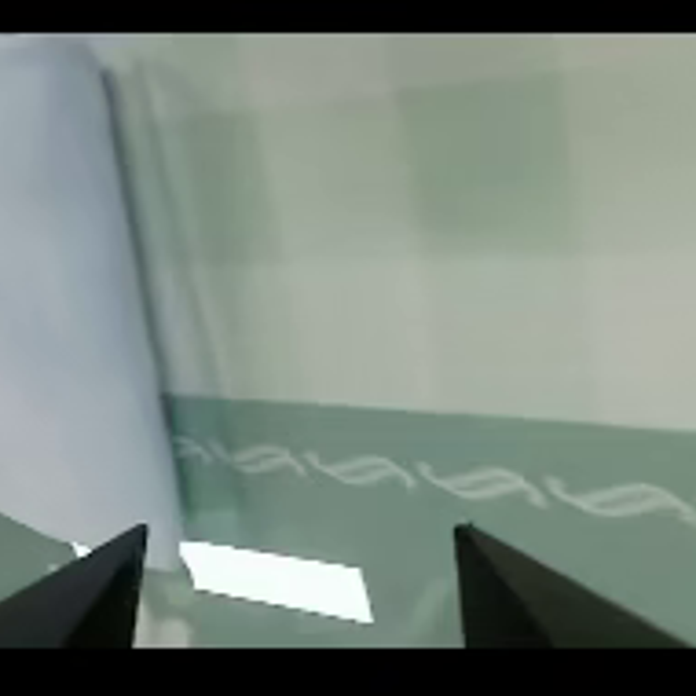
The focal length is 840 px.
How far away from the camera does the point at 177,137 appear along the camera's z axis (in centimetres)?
23.5

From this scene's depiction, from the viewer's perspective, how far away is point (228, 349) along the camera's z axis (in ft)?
0.825

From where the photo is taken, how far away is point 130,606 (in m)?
0.175

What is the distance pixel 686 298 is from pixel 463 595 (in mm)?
84

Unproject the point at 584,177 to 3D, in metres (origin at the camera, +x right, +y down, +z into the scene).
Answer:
(0.054, -0.039, 0.198)

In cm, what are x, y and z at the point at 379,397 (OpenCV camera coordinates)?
(0.9, 1.4, 23.5)

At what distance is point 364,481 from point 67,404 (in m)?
0.111

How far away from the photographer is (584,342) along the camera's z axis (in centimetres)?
20.8

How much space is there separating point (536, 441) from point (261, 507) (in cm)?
9.3

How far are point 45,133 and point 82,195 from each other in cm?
2.1

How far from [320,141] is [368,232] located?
27 millimetres

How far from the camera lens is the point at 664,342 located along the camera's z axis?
0.201m

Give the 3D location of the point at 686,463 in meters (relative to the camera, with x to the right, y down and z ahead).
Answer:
(0.081, 0.028, 0.205)

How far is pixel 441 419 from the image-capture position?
0.229 metres

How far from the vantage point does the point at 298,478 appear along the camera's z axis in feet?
0.840

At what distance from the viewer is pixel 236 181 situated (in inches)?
9.16

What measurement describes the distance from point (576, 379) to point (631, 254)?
0.108ft

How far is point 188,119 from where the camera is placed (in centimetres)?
23.3
